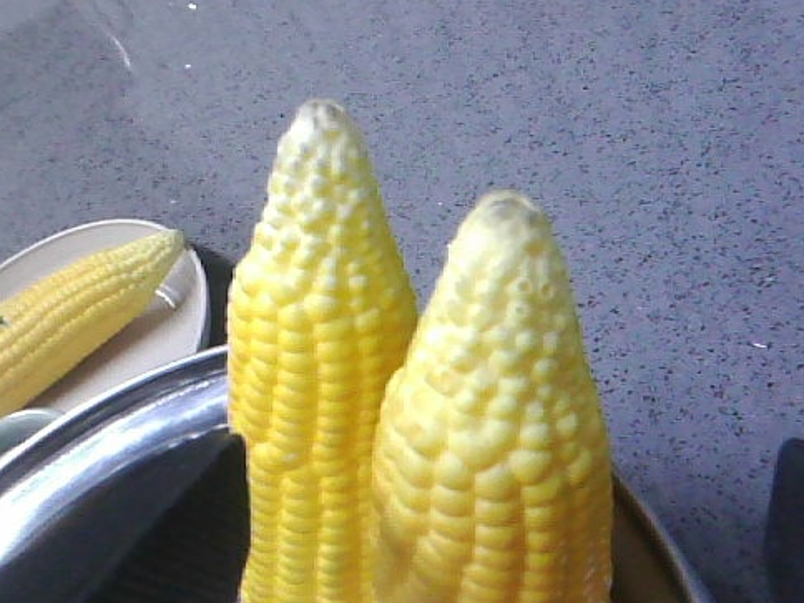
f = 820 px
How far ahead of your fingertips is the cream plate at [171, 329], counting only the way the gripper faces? 300 millimeters.
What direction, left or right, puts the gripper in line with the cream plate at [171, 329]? Left.
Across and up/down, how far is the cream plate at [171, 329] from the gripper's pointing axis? Left: 178 millimeters, then down: 105 millimeters.
